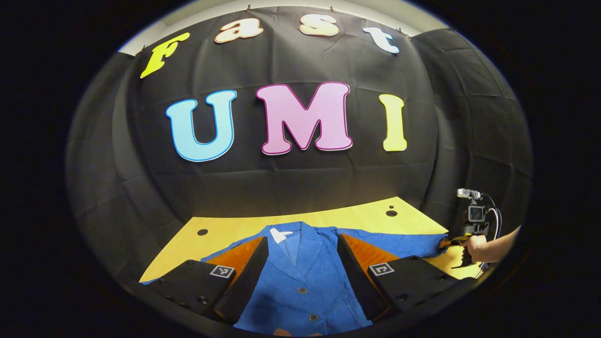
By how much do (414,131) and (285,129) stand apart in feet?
1.057

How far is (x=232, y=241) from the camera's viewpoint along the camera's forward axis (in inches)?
9.02

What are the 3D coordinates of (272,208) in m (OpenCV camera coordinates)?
(-0.054, 0.085, 0.287)

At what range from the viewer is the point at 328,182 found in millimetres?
289

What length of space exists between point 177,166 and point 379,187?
0.418 m

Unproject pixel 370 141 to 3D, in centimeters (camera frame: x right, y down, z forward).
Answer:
(13.8, -6.2, 28.5)

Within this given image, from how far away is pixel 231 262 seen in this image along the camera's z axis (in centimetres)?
8.1

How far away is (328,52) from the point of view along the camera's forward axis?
22.3cm

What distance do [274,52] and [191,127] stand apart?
0.209 meters

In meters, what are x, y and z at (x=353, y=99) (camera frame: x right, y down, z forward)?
(0.101, -0.148, 0.256)

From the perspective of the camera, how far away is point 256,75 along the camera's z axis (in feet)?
0.691

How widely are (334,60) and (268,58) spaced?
0.125m

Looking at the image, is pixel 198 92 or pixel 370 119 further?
pixel 370 119

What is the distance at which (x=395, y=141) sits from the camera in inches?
11.82

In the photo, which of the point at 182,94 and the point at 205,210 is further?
the point at 205,210

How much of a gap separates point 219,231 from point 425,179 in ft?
1.828

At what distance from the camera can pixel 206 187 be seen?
9.68 inches

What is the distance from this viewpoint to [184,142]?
0.210m

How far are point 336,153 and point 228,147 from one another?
0.187 m

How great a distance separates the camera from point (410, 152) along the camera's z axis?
12.64 inches

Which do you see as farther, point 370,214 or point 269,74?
point 370,214
